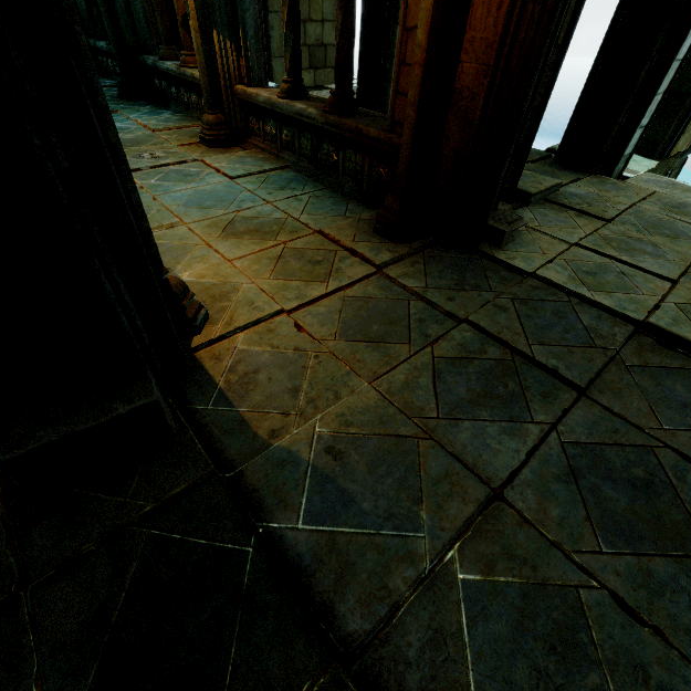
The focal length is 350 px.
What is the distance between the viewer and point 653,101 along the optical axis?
4.80 meters

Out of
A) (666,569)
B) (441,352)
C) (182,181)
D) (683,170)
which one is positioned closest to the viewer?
(666,569)

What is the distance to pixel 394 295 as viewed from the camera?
9.70ft

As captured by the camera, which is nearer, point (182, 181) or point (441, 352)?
point (441, 352)

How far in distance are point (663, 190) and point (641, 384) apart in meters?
4.52

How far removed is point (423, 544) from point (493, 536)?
1.11 feet

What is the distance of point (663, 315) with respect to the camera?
275 centimetres

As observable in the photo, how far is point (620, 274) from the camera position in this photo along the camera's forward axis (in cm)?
322

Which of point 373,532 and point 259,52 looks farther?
point 259,52

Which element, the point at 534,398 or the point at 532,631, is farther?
the point at 534,398

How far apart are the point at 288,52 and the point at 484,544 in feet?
17.9

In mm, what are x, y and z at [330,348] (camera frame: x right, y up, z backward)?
(-108, -27, -2455)

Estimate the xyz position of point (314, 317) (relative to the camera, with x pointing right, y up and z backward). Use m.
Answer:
(-0.24, 0.21, -2.69)

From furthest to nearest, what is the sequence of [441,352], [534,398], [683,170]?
[683,170] → [441,352] → [534,398]

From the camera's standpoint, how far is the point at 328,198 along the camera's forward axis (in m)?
4.32

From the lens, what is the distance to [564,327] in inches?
104

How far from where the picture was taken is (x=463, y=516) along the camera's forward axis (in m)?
1.60

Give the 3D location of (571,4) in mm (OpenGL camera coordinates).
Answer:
(1933, 2915, -3040)

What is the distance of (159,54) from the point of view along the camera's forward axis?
22.1 ft

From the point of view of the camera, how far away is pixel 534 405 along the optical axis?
215cm

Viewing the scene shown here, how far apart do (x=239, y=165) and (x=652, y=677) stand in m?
5.81

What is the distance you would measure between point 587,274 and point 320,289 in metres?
2.42

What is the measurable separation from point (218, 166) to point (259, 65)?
1.56 m
